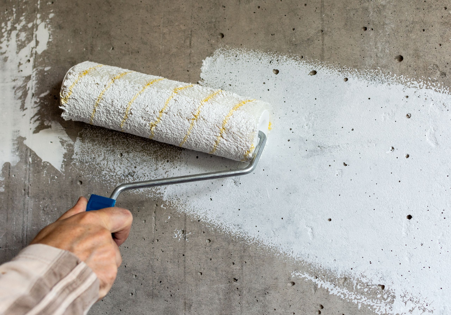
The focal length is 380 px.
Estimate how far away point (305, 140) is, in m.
0.478
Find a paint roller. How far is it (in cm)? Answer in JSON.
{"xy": [166, 117], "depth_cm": 44.8}
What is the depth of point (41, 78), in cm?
53.3
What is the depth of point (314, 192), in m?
0.475
